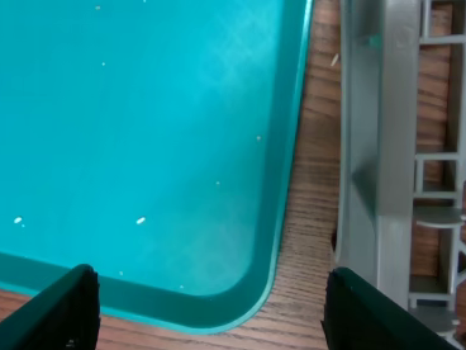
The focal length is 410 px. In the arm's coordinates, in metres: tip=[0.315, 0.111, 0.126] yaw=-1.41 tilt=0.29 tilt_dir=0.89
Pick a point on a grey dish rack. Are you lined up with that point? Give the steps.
Grey dish rack: pixel (404, 102)
Where the gripper would land: (259, 152)
Error right in the image ≈ 0.045 m
Error up in the image ≈ 0.041 m
Image right, in the arm's axes = (cos(yaw), sin(yaw)) = (cos(-1.41), sin(-1.41)) = (0.160, -0.987)
Image up, in the arm's axes = (-sin(yaw), cos(yaw)) = (0.987, 0.160)
Move = error right * image right + error up * image up = 0.045 * (0.160, -0.987) + 0.041 * (0.987, 0.160) = (0.048, -0.038) m
Goal = tip + move = (0.315, 0.111) + (0.048, -0.038) = (0.363, 0.073) m
Length of the move = sqrt(0.048^2 + (-0.038)^2) = 0.061 m
Lined up (within 0.02 m)? 0.061 >= 0.02, so no
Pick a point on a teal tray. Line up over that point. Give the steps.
Teal tray: pixel (62, 76)
Where the gripper would land: (259, 152)
Error right in the image ≈ -0.115 m
Error up in the image ≈ 0.039 m
Image right, in the arm's axes = (cos(yaw), sin(yaw)) = (cos(-1.41), sin(-1.41)) = (0.160, -0.987)
Image up, in the arm's axes = (-sin(yaw), cos(yaw)) = (0.987, 0.160)
Move = error right * image right + error up * image up = -0.115 * (0.160, -0.987) + 0.039 * (0.987, 0.160) = (0.020, 0.120) m
Goal = tip + move = (0.315, 0.111) + (0.020, 0.120) = (0.335, 0.231) m
Length of the move = sqrt(0.020^2 + 0.120^2) = 0.122 m
Lined up already (within 0.02 m)? 0.122 >= 0.02, so no
